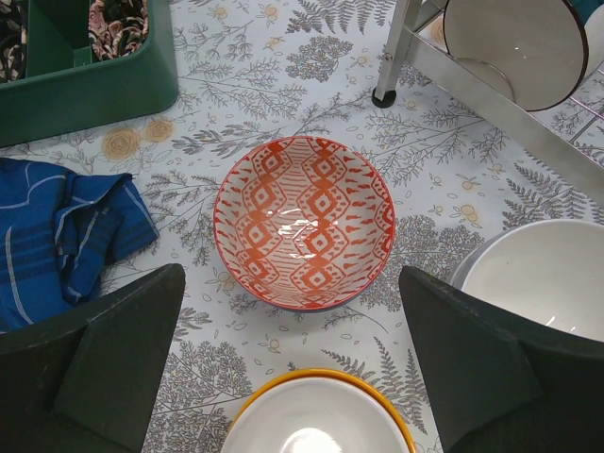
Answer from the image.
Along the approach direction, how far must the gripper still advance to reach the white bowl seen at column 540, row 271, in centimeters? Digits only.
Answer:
6.3
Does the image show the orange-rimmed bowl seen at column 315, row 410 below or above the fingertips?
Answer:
Below.
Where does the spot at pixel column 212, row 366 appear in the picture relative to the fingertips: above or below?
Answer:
Below.
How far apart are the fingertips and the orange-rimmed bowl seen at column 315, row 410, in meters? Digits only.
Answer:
0.146
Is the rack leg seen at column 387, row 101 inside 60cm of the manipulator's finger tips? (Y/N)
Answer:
Y.
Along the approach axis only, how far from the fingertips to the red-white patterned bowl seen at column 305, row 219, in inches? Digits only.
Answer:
4.2
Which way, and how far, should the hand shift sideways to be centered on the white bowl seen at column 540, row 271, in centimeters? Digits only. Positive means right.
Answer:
17.5
